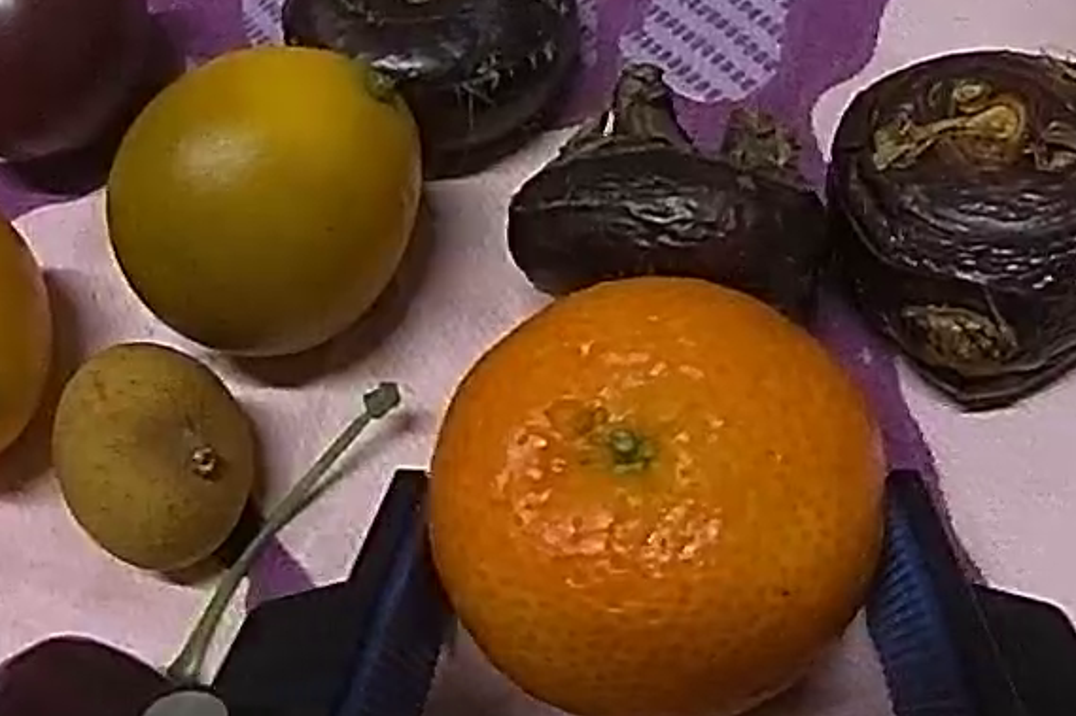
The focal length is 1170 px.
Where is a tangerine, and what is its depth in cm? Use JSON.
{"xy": [657, 501], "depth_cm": 9.8}
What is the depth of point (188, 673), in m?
0.121
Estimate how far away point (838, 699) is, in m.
0.116
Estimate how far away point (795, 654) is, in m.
0.101
